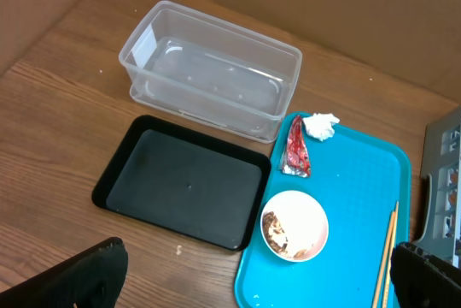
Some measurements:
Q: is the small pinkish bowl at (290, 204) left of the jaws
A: no
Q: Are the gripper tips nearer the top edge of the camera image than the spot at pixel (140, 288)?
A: yes
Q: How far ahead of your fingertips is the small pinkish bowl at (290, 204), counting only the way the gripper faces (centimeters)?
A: 34.9 cm
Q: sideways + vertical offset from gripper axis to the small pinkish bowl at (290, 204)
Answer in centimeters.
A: 5.6 cm to the right and 23.4 cm down
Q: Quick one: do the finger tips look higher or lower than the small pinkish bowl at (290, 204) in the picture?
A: lower
